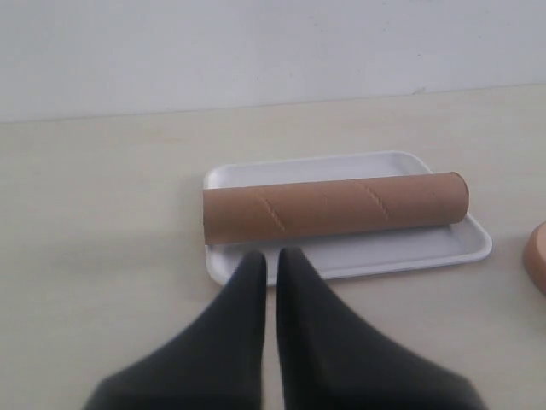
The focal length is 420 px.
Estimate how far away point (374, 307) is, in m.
0.34
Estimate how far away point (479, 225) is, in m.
0.40
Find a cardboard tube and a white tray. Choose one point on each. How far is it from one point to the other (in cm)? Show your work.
Cardboard tube: at (266, 213), depth ≈ 36.5 cm
White tray: at (403, 249), depth ≈ 39.1 cm
Offset across the image ≈ 13.1 cm
Depth offset = 39.1 − 36.5 = 2.6 cm
Distance = √(offset across the image² + depth offset²) = √(13.1² + 2.6²) = 13.4 cm
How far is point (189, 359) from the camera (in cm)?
6.3
